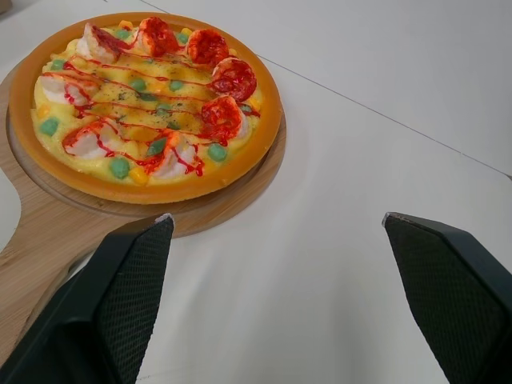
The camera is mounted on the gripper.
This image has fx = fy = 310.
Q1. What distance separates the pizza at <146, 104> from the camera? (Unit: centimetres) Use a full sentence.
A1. From where the picture was taken, the pizza at <146, 104> is about 19.6 cm away.

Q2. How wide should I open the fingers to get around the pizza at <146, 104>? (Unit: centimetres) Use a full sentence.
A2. The real width of the pizza at <146, 104> is roughly 14.3 cm.

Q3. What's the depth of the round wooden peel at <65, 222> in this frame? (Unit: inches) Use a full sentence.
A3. In camera coordinates, the round wooden peel at <65, 222> has a depth of 6.7 in.

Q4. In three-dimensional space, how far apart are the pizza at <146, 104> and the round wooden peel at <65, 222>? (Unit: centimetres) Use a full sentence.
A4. The direct distance between the pizza at <146, 104> and the round wooden peel at <65, 222> works out to 8.4 cm.

